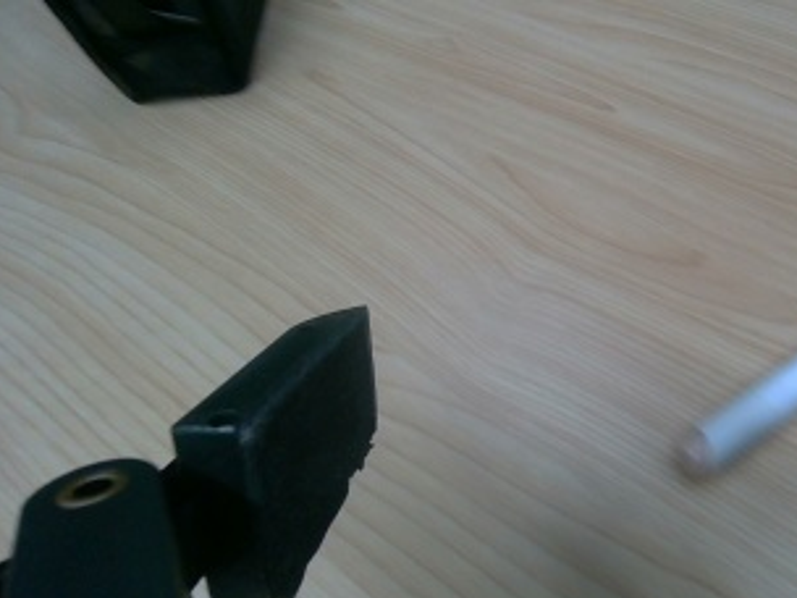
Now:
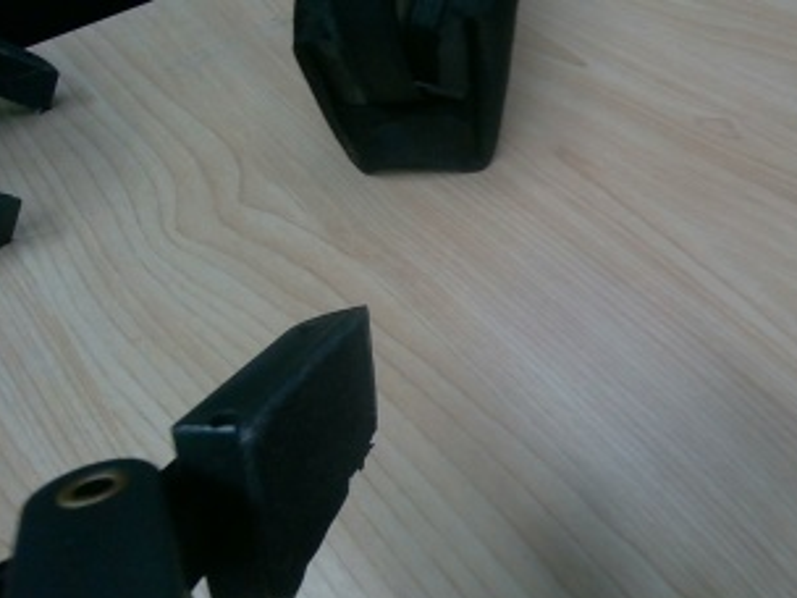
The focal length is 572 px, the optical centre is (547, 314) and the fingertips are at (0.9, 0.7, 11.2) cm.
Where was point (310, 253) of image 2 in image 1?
[86, 166]
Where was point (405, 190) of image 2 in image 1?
[174, 113]
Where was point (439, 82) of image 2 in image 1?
[176, 10]
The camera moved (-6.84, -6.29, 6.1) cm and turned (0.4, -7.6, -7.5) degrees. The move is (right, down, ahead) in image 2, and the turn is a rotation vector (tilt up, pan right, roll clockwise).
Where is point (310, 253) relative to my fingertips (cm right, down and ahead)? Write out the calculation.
Same point in image 1: (86, 166)
Lens distortion: small
Corrected for the turn = (86, 166) rotated by (-0.4, 7.6, 7.5) degrees = (220, 134)
Disparity in y = 134 - 253 = -119 px
Pixels from centre = 134 - 314 = -180 px
Depth = (focal length * move down - pixels from centre * move ahead) / disparity = (572 * (-6.29) - (-180) * 6.1) / (-119) = (-3597.88 - (-1098)) / (-119) = -2499.88 / (-119) = 21.0 cm
Right of the camera = (x - centre x) * depth / focal length = (310 - 547) * 21.0 / 572 = -8.7 cm
Down from the camera = (y - centre y) * depth / focal length = (253 - 314) * 21.0 / 572 = -2.2 cm
Offset = (right, down, depth) - fingertips = (-8.7, -2.2, 21.0) - (0.9, 0.7, 11.2) = (-9.6, -2.9, 9.8) cm
Is that point where the fingertips would close? no
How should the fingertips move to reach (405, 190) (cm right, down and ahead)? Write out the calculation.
Same point in image 1: (174, 113)
Lens distortion: small
Corrected for the turn = (174, 113) rotated by (-0.4, 7.6, 7.5) degrees = (301, 92)
Disparity in x = 301 - 405 = -104 px
Pixels from centre = 301 - 547 = -246 px
Depth = (focal length * move right - pixels from centre * move ahead) / disparity = (572 * (-6.84) - (-246) * 6.1) / (-104) = (-3912.48 - (-1500.6)) / (-104) = -2411.88 / (-104) = 23.2 cm
Right of the camera = (x - centre x) * depth / focal length = (405 - 547) * 23.2 / 572 = -5.8 cm
Down from the camera = (y - centre y) * depth / focal length = (190 - 314) * 23.2 / 572 = -5.0 cm
Offset = (right, down, depth) - fingertips = (-5.8, -5.0, 23.2) - (0.9, 0.7, 11.2) = (-6.7, -5.7, 12.0) cm
Is that point where the fingertips would close? no
